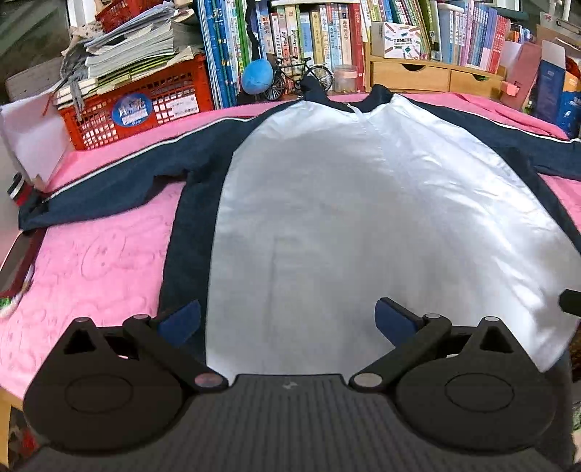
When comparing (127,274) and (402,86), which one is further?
(402,86)

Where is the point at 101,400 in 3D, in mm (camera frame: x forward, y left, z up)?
(43, 44, -38)

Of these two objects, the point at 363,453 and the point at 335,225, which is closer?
the point at 363,453

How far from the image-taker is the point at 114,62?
1.173 ft

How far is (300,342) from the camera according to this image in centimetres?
14.7

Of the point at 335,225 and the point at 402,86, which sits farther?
the point at 402,86

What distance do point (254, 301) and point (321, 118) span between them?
314mm

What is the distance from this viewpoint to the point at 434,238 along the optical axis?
19.0 centimetres

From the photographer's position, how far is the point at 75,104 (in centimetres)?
39.2

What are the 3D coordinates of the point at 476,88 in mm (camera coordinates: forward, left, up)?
(544, -524, 415)

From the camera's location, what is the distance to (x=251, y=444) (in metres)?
0.040

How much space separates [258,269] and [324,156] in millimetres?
177

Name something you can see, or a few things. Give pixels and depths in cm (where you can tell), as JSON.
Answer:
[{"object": "pink cover", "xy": [91, 261], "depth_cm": 22.8}, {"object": "toy bike", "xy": [301, 74]}, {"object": "jacket", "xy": [363, 218], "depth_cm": 21.9}, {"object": "red crate", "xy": [145, 102], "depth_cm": 47.3}]

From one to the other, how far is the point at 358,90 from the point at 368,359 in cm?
60.5

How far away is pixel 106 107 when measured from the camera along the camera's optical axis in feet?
1.480

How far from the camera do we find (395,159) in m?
0.295

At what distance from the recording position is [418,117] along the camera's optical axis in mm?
369

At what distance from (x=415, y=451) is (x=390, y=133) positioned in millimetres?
374
